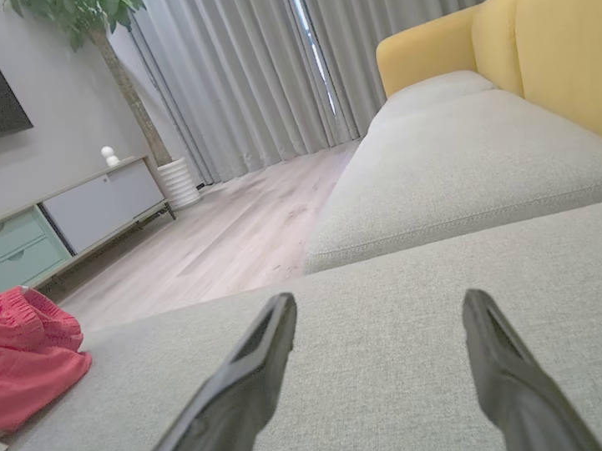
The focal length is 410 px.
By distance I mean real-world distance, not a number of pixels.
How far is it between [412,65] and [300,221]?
134.8 centimetres

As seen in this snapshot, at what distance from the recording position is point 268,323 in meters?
0.098

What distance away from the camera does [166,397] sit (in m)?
0.346

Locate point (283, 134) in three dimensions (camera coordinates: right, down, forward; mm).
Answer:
(-144, -829, 3976)

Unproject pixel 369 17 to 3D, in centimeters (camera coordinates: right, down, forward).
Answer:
(55.8, -166.8, 342.4)

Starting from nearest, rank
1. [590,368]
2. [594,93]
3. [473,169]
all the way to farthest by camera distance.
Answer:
[590,368] → [473,169] → [594,93]

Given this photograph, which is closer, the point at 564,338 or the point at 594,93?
the point at 564,338

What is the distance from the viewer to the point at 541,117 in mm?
834

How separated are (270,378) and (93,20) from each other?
3815mm

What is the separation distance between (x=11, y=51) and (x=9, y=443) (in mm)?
3185

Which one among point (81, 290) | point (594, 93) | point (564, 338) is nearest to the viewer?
point (564, 338)

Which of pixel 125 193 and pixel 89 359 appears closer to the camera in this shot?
pixel 89 359

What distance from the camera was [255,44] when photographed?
3.759m

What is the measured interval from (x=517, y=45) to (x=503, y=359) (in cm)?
160.8

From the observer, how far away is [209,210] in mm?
3115

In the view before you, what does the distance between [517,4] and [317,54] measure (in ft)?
8.144

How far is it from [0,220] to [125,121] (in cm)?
168.3

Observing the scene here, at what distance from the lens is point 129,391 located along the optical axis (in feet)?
1.255

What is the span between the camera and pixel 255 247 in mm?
1950

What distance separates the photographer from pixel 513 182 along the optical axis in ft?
1.880

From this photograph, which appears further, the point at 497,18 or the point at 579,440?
the point at 497,18

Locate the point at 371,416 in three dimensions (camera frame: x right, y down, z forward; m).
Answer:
(0.042, 0.115, 0.234)

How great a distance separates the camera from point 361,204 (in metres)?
0.716
